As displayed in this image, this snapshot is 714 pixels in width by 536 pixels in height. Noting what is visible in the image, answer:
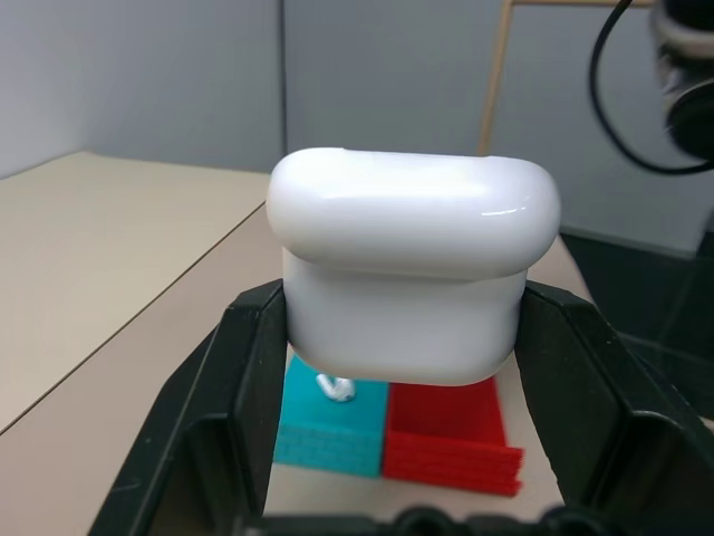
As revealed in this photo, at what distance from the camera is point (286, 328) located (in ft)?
0.313

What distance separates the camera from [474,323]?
0.085 m

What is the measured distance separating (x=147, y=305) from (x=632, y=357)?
0.380 meters

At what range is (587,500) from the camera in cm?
6.6

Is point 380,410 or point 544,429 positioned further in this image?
point 380,410

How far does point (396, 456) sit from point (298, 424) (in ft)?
0.178

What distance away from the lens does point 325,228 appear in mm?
74

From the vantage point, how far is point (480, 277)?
77 mm

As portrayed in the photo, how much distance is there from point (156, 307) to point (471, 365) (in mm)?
343

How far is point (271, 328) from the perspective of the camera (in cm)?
8.3

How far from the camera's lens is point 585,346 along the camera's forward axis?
2.69 inches

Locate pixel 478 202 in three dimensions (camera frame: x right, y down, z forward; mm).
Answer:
(19, -11, 71)

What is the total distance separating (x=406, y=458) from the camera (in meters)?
0.227

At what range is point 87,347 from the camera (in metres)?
0.320

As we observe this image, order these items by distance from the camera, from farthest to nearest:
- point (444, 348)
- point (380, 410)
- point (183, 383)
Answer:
1. point (380, 410)
2. point (444, 348)
3. point (183, 383)

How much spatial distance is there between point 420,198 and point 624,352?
4.0cm

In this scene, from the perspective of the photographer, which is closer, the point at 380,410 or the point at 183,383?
the point at 183,383

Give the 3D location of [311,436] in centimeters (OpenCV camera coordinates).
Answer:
(-2.4, 8.9, 23.4)

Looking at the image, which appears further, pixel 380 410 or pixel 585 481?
pixel 380 410

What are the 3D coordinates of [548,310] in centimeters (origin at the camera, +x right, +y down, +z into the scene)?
(3.5, 0.8, 8.2)

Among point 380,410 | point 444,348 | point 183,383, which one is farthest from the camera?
point 380,410
